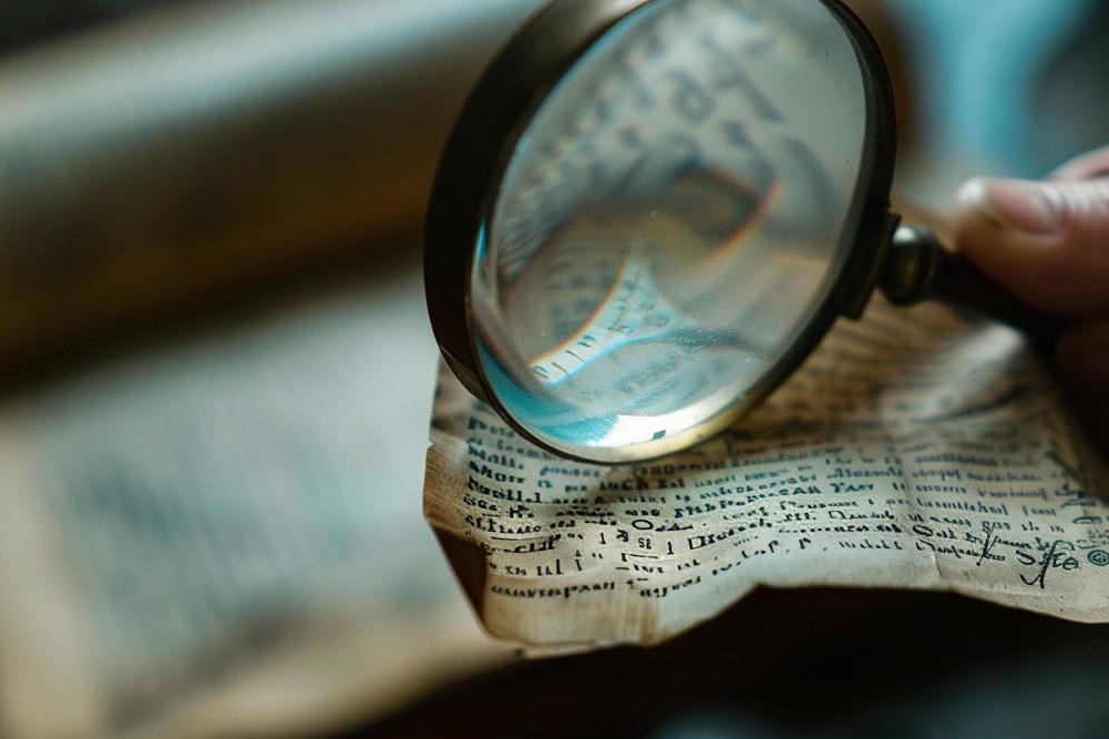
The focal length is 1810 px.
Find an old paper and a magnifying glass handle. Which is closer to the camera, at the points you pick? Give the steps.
Old paper: pixel (813, 499), depth ~ 29.0 cm
Magnifying glass handle: pixel (956, 286), depth ~ 32.4 cm
Depths: 29.0 < 32.4
Closer to the camera: old paper
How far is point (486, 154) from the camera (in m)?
0.26
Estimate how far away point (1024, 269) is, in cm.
32.7
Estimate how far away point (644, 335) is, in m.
0.29
